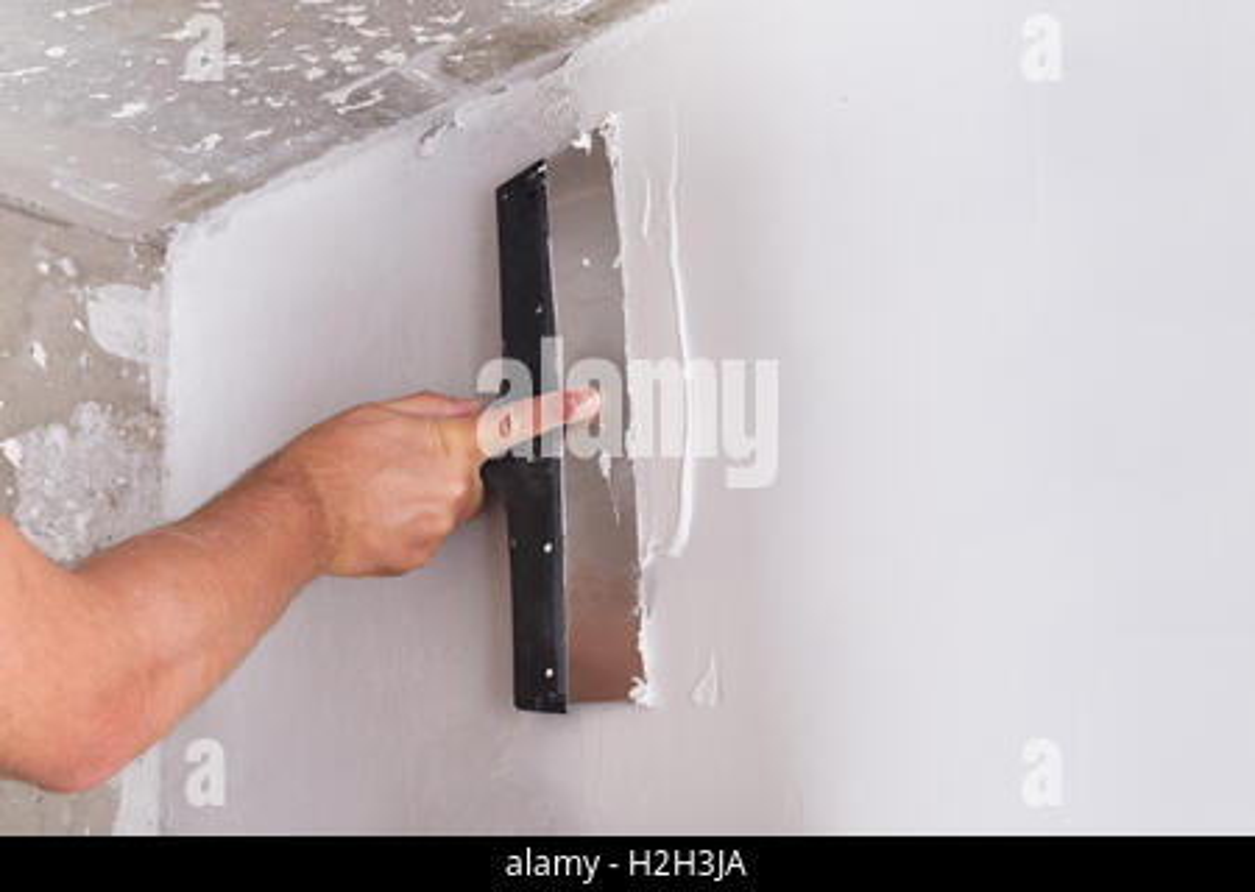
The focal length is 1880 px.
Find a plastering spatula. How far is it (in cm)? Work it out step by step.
Position in the image: (559, 480)
Opposite edges: (559, 157), (575, 698)
Size in pixels = sqrt((575 - 559)**2 + (698 - 157)**2) = 541 px
Actual size ~ 33.3 cm
Depth = focal length * actual size / size in pixels = 1880 * 33.3 / 541 = 115.7 cm
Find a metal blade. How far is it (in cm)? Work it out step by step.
Position in the image: (592, 475)
Opposite edges: (592, 135), (609, 698)
Size in pixels = sqrt((609 - 592)**2 + (698 - 135)**2) = 563 px
Actual size ~ 34.2 cm
Depth = focal length * actual size / size in pixels = 1880 * 34.2 / 563 = 114.2 cm
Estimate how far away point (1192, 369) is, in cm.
92.4
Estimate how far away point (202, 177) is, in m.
1.383
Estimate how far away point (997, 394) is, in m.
0.983
